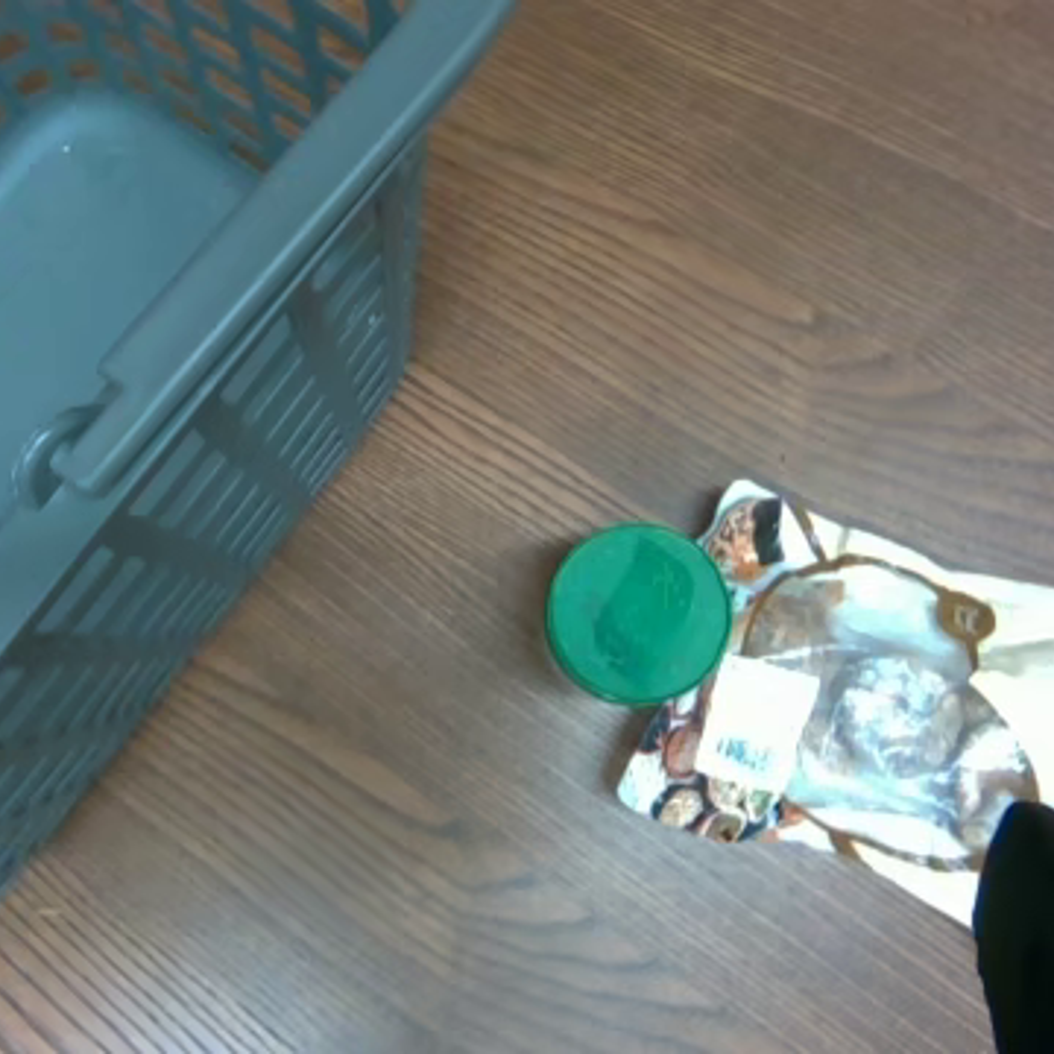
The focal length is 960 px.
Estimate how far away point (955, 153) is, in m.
0.448
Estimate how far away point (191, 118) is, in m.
0.425
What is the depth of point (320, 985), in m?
0.411
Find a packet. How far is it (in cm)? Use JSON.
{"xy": [926, 692], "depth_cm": 40.7}
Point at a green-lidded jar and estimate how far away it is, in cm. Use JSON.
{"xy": [642, 595], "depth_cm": 34.4}
